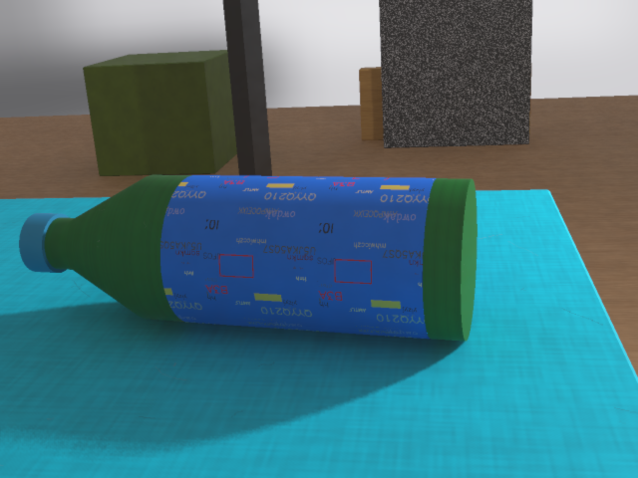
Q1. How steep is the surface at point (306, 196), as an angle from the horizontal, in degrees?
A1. 26°

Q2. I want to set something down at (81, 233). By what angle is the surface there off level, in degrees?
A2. 60°

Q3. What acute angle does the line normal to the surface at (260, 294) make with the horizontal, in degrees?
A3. 12°

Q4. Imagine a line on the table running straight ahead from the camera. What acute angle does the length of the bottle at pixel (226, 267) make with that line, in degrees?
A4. 73°

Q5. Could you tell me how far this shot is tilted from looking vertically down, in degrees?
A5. 71°

